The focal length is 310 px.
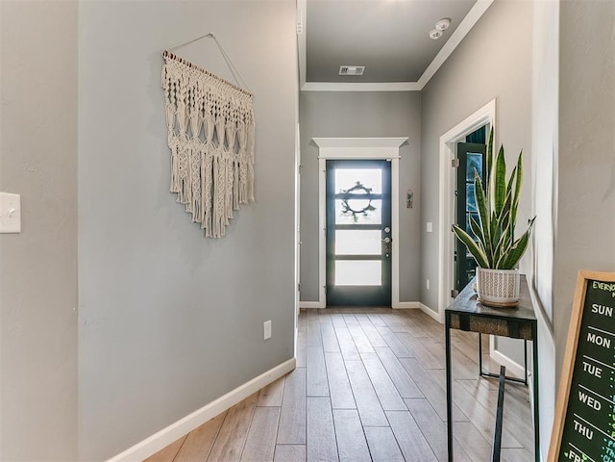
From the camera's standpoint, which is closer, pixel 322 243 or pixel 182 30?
pixel 182 30

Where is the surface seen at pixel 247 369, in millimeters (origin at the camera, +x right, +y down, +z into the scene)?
(-378, 868, 1964)

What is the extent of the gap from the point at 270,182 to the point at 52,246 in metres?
1.27

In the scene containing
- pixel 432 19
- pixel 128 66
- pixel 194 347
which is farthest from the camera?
pixel 432 19

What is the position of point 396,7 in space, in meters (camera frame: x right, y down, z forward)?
(0.77, -1.93, 2.70)

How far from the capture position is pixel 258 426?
5.42 ft

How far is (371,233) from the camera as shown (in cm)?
418

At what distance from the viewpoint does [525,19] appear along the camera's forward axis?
2133 millimetres

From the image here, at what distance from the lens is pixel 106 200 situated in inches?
52.2

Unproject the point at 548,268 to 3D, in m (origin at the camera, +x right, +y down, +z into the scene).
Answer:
(0.85, 0.13, 1.11)

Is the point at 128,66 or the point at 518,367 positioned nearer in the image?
the point at 128,66

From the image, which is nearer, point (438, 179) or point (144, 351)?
point (144, 351)

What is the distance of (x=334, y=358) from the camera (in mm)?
2539

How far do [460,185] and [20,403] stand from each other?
3738 mm

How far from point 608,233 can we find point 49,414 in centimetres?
191

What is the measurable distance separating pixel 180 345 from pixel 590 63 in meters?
1.93

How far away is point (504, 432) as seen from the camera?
162cm

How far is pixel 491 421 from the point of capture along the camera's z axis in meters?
1.71

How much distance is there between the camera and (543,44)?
1.33m

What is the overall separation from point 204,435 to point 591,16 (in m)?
2.22

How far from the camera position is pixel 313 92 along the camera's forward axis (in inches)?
161

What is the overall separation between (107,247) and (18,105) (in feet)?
1.90

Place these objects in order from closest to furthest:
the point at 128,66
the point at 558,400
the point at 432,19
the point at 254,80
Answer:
the point at 558,400, the point at 128,66, the point at 254,80, the point at 432,19
